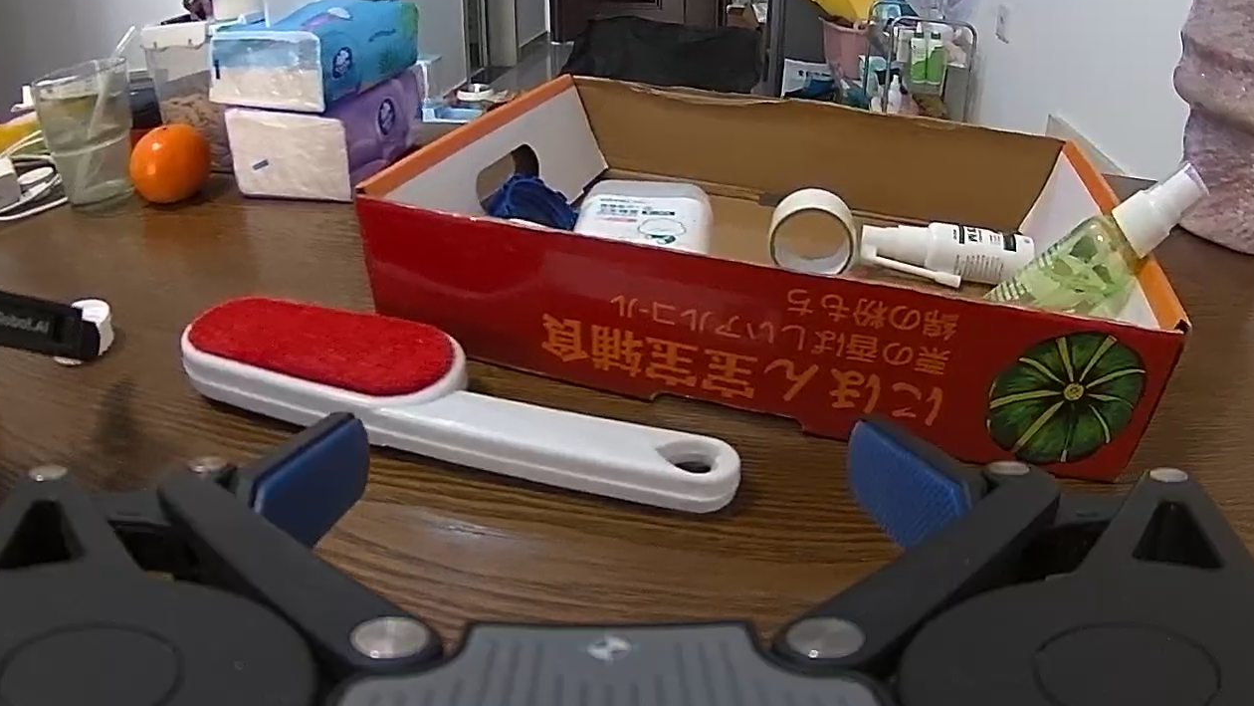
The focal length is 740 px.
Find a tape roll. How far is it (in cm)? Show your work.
Position in the image: (810, 216)
Endpoints: (770, 233), (858, 233)
Span in pixels = 858 - 770 = 88 px
True span ≈ 4.5 cm
Depth = focal length * true span / span in pixels = 740 * 4.5 / 88 = 37.8 cm
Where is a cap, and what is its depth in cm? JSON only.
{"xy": [1153, 212], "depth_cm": 23.2}
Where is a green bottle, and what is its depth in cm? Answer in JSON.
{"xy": [1087, 275], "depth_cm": 25.0}
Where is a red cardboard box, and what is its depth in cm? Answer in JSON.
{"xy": [993, 382], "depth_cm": 22.9}
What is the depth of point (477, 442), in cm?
24.3
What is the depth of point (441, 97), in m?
3.125
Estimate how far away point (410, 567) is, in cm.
21.2
